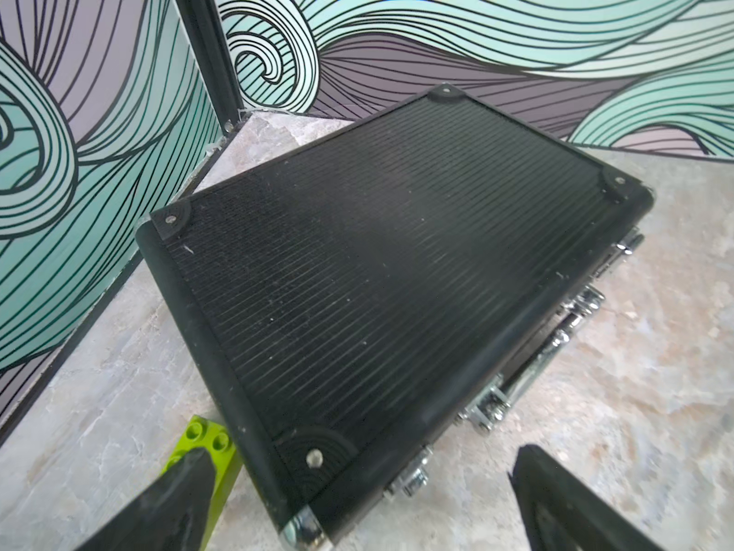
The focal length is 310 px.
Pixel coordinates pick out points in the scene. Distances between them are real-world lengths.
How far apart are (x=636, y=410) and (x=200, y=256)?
275 mm

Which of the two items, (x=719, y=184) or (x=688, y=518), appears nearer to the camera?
(x=688, y=518)

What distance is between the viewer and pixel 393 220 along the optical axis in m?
0.192

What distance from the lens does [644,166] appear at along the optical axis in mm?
335

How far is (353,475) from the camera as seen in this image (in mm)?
117

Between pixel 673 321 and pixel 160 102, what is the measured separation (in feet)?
1.658

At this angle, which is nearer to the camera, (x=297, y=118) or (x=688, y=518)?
(x=688, y=518)

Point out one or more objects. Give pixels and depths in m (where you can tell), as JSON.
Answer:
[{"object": "case", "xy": [380, 286], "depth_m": 0.165}, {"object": "lime-green toy brick", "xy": [207, 440]}]

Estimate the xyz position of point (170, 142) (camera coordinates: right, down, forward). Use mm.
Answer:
(-227, -143, 354)

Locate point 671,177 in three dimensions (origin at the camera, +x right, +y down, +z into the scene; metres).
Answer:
(0.314, -0.094, 0.322)

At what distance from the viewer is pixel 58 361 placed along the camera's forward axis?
0.216 metres

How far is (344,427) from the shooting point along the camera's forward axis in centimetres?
12.6

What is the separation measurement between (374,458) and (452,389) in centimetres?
4.4

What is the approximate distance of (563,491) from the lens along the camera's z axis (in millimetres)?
72

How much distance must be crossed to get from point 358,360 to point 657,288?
9.99 inches

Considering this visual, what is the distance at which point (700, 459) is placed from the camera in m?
0.176

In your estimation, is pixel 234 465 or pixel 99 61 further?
pixel 99 61

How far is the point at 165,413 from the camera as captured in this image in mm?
193
